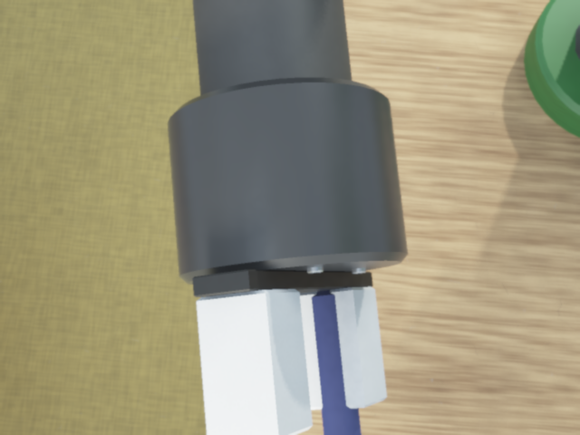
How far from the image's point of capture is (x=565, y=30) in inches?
21.66

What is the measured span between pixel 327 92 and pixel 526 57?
39.4cm

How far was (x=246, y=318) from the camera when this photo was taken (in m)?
0.212

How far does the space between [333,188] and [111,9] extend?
1.352m

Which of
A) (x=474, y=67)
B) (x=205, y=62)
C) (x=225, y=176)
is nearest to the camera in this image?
(x=225, y=176)

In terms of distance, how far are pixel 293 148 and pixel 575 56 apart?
15.64 inches

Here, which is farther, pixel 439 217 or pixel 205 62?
pixel 439 217

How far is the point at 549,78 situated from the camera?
0.541 meters

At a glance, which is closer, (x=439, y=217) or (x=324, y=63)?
(x=324, y=63)

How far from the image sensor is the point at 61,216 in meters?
1.339

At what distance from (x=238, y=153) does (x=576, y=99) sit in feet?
1.275

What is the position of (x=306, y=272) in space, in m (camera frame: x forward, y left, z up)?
(0.239, -0.005, -0.018)

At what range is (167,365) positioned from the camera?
126.6cm

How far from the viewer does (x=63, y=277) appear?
1.307 m

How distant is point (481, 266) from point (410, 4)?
0.714 feet

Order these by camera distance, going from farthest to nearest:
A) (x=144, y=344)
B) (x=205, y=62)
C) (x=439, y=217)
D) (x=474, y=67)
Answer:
(x=144, y=344) → (x=474, y=67) → (x=439, y=217) → (x=205, y=62)

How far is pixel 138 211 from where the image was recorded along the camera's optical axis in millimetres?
1343

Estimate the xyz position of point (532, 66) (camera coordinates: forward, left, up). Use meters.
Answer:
(0.558, -0.181, 0.113)

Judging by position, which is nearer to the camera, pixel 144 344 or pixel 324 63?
pixel 324 63

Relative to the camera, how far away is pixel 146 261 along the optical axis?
4.321 feet

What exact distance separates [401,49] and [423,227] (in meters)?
0.145

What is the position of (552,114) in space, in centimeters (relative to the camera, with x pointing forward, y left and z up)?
(55.9, -19.6, 7.7)

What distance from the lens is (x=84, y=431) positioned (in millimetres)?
1234
